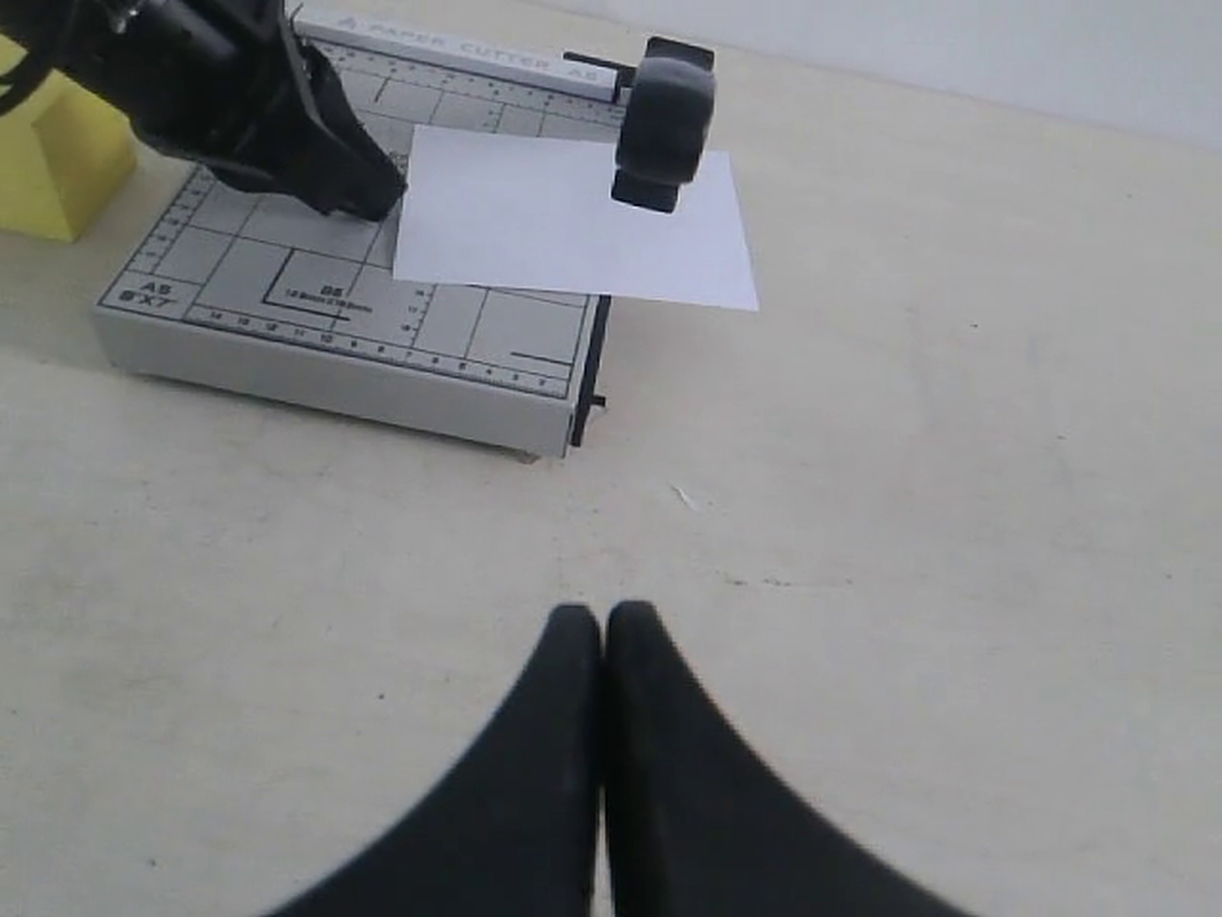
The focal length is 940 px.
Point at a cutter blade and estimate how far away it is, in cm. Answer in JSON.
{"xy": [663, 125], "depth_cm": 26.6}
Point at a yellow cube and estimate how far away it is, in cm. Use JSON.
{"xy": [67, 161], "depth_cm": 39.8}
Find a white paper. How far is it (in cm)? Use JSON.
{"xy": [575, 218], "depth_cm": 41.2}
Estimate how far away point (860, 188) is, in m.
0.530
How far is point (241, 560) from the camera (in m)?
0.324
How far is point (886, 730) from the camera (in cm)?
31.9
